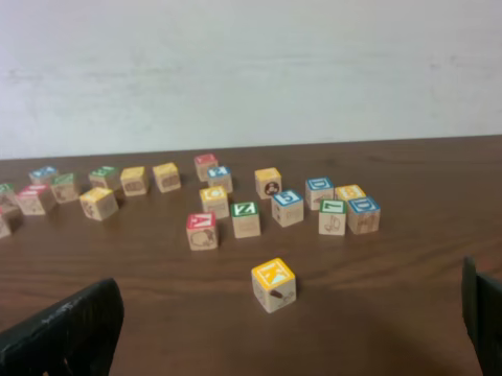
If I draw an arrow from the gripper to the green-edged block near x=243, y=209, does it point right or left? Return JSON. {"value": "left"}
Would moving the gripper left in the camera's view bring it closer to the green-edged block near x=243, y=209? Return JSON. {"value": "yes"}
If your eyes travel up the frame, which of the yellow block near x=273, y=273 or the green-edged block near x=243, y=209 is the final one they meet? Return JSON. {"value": "the green-edged block"}
